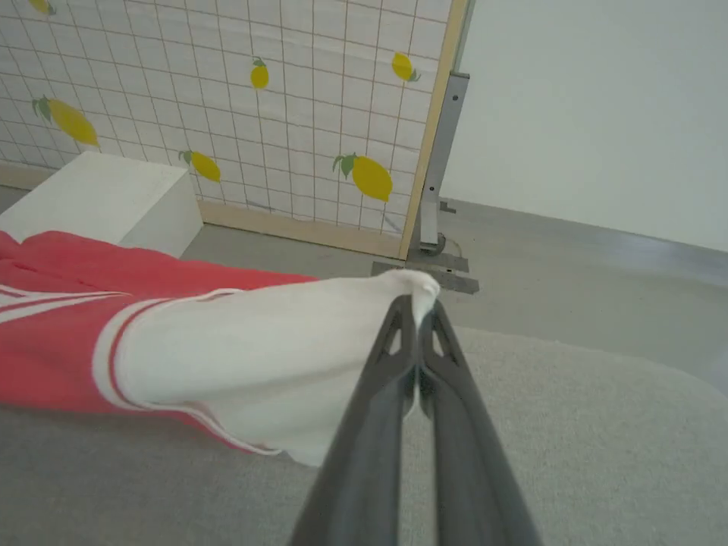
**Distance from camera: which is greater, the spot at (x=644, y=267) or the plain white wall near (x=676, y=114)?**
The spot at (x=644, y=267).

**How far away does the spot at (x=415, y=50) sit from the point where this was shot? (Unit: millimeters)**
Around 565 mm.

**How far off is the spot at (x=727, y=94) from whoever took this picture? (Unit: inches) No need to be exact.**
Around 26 in.

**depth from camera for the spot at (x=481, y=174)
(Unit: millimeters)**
Around 893 mm.

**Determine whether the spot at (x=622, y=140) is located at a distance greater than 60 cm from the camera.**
Yes.

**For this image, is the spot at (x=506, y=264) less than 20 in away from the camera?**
No.

